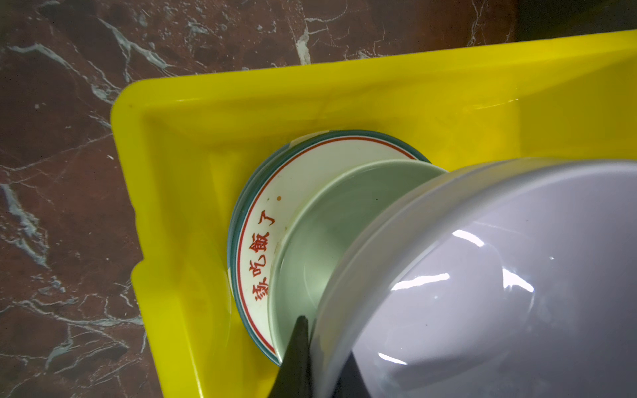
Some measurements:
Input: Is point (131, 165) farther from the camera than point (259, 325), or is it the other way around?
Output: point (259, 325)
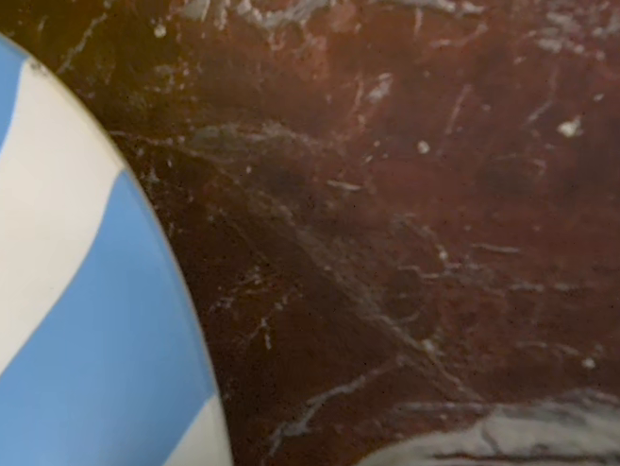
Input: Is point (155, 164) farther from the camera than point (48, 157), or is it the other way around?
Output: point (155, 164)
